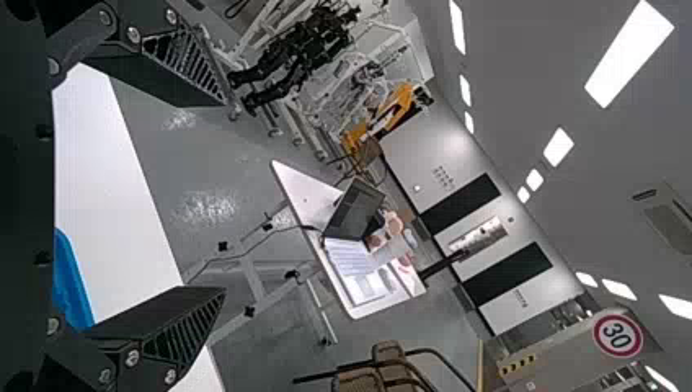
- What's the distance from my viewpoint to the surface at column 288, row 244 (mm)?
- 2531 millimeters
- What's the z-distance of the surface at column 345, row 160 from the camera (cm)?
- 553.7 centimeters
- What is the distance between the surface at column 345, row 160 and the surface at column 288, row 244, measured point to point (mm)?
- 3151 millimeters
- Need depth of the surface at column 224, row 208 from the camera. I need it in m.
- 2.136 meters
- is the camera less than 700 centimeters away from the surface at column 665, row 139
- Yes
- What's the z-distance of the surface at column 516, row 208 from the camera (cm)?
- 782.1 centimeters
